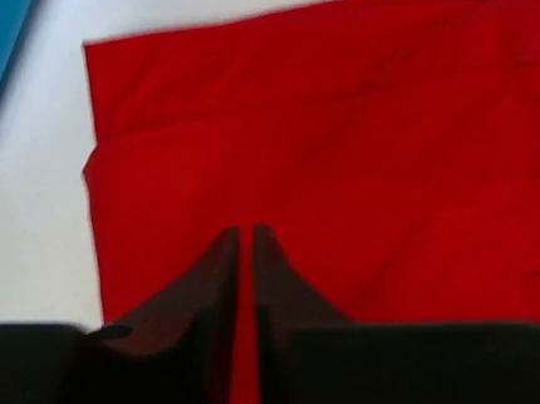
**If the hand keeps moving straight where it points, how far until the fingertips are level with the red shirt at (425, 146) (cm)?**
5.8 centimeters

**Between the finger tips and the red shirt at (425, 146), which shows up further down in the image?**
the finger tips

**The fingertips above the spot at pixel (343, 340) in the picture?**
yes

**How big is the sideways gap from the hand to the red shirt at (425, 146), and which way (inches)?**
2.8 inches to the right

